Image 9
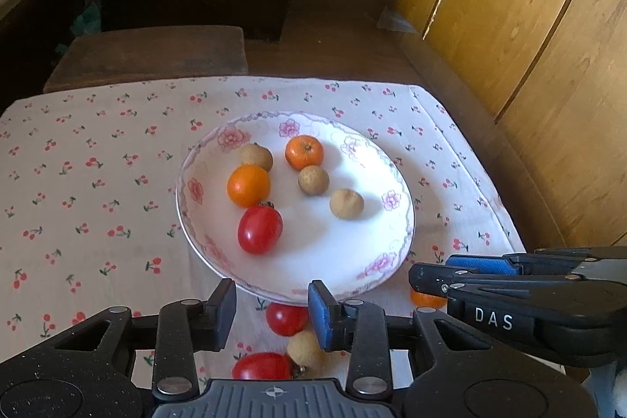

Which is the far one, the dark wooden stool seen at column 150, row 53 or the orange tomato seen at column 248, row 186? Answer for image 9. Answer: The dark wooden stool, I'd say.
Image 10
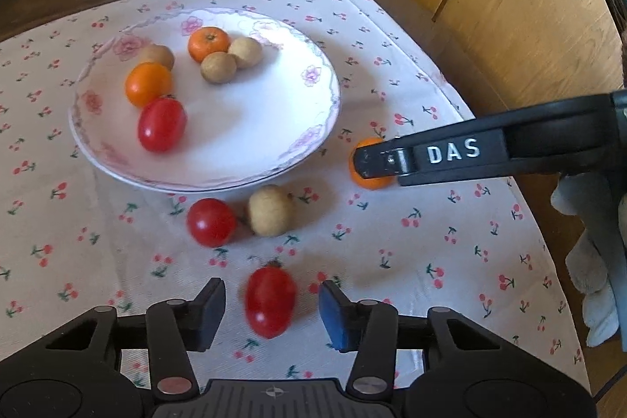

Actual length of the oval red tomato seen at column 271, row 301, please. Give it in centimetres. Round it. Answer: Looks like 4cm.
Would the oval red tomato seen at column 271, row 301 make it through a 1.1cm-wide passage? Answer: no
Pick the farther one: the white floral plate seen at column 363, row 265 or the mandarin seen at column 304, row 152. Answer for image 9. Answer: The mandarin, it's more distant.
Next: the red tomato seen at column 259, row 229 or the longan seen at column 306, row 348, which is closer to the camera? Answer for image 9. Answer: the longan
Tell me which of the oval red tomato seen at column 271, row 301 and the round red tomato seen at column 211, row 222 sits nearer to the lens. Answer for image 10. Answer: The oval red tomato is closest.
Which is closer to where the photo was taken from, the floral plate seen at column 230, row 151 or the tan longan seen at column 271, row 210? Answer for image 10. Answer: Should be the tan longan.
